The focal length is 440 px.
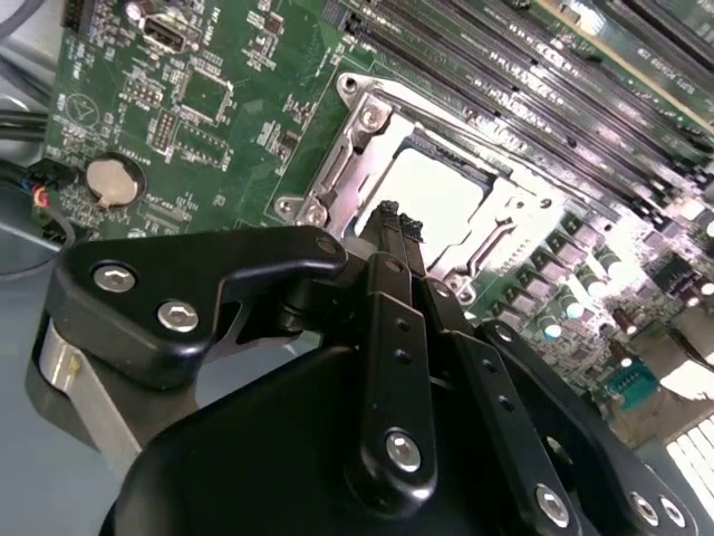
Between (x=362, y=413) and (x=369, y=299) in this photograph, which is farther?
(x=369, y=299)

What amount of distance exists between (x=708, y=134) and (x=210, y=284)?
188mm

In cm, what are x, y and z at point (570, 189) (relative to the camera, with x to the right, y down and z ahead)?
(8.9, -3.2, 18.1)

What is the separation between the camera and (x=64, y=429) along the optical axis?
81mm

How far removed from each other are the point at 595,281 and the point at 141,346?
0.192 metres

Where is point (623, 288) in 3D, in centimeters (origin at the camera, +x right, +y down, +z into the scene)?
(12.7, 1.1, 20.8)

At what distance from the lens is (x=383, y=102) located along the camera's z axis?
6.28 inches

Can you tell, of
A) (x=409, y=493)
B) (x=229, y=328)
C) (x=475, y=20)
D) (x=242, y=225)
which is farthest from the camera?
(x=242, y=225)

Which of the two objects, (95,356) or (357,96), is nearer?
(95,356)

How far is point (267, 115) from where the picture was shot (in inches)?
6.60

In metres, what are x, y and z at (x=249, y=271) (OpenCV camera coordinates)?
(-0.022, 0.001, 0.091)

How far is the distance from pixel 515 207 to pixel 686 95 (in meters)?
0.071

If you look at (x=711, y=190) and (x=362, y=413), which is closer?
(x=362, y=413)

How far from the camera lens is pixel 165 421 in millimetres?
67

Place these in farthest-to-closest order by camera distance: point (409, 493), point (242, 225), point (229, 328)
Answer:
point (242, 225) > point (229, 328) > point (409, 493)

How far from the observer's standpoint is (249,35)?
0.153 metres

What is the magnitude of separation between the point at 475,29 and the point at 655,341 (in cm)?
17.0

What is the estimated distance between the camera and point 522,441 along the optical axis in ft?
0.245

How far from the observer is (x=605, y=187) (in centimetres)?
17.7

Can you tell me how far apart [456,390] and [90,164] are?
0.538 ft

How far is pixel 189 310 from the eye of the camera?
0.074 m

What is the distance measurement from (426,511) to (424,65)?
141 millimetres

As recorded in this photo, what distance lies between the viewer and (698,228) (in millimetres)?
190
